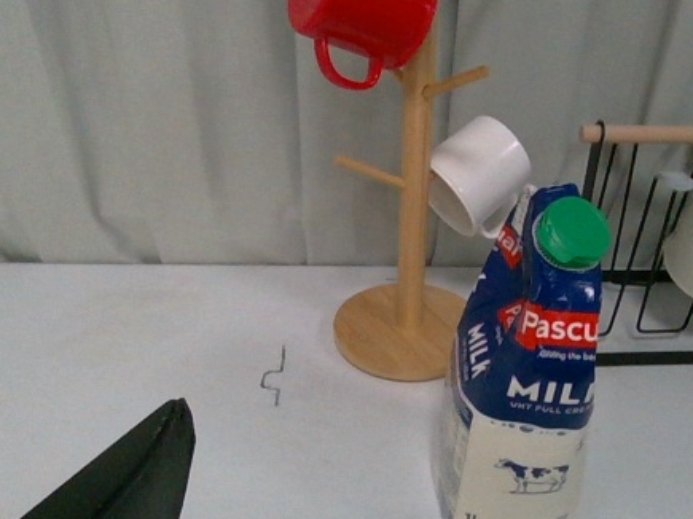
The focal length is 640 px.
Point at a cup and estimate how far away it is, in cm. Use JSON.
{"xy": [481, 167], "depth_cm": 46.4}
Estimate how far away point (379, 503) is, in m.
0.395
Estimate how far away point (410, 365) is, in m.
0.492
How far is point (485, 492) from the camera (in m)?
0.337
